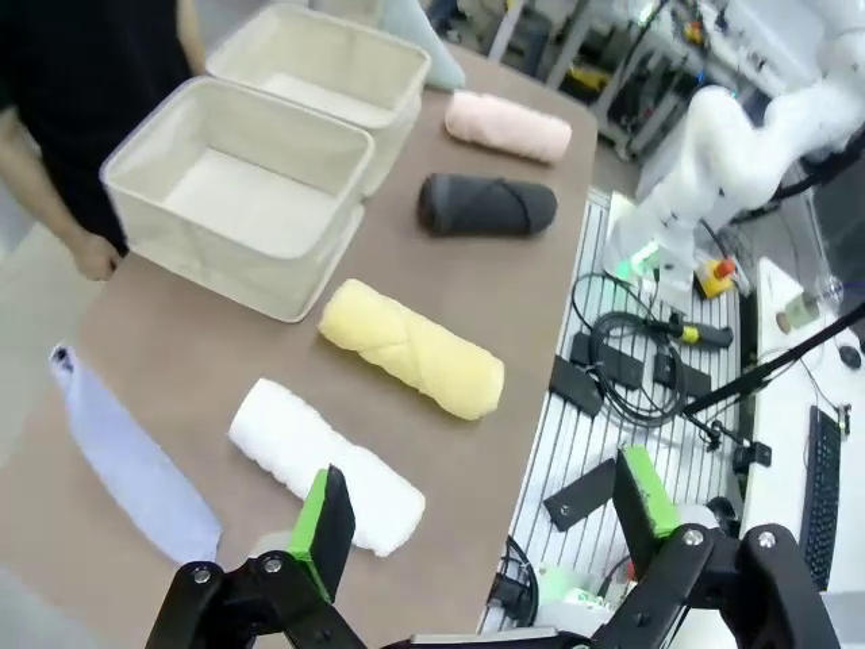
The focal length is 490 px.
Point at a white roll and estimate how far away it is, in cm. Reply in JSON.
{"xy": [277, 429], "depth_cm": 46.4}
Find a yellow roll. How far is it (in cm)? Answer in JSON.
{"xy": [368, 323], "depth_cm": 54.0}
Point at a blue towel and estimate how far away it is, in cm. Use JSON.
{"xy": [145, 483], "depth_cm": 38.6}
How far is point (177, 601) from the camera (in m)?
0.084
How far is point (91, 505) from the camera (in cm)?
43.6
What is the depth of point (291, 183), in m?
0.672
